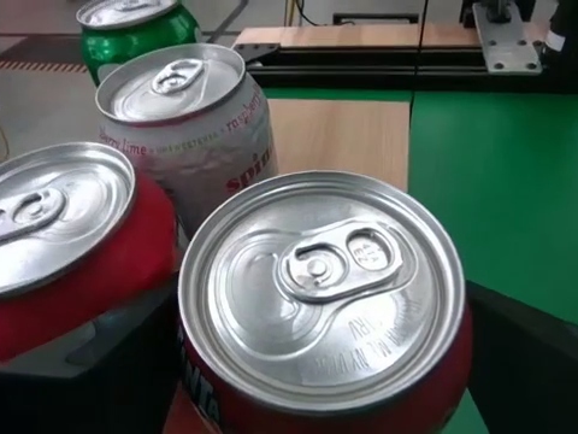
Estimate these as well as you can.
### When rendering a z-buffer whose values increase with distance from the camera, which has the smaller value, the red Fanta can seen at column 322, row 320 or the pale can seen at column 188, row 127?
the red Fanta can

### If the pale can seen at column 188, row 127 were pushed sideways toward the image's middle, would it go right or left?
right

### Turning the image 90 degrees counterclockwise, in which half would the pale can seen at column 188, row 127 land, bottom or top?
bottom

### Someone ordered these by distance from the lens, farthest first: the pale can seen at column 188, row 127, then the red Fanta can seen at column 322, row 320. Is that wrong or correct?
correct

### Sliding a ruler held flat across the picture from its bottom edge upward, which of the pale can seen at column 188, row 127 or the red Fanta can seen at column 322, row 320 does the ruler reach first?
the red Fanta can

